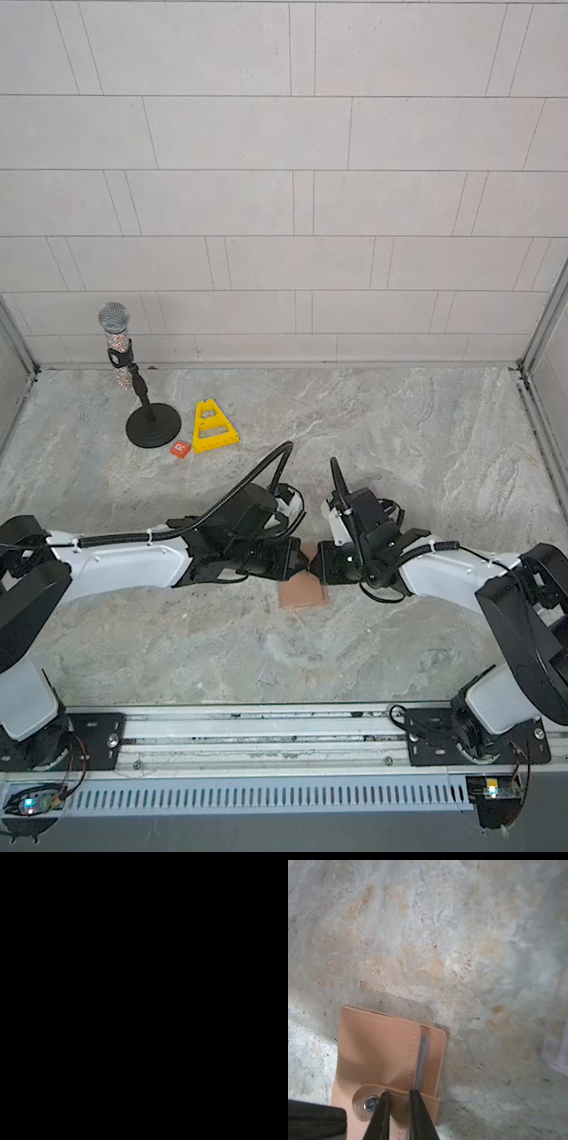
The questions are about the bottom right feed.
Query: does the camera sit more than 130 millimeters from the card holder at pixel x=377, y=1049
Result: No
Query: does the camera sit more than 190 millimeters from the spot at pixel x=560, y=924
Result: No
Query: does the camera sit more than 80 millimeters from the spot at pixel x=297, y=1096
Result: Yes
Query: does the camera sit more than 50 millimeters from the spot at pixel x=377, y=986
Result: Yes
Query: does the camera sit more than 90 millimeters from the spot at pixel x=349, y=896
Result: Yes
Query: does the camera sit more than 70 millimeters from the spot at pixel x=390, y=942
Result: Yes
